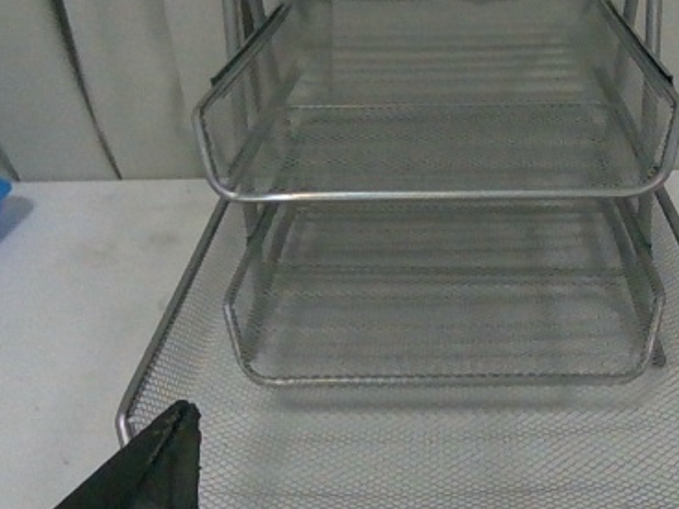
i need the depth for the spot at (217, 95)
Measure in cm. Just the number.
40.3
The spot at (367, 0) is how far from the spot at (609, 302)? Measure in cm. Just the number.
31.6
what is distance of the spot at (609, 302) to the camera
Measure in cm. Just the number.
52.7
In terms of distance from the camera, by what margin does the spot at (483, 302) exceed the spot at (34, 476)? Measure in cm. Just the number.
9.1
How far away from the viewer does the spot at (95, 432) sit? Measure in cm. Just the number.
47.5
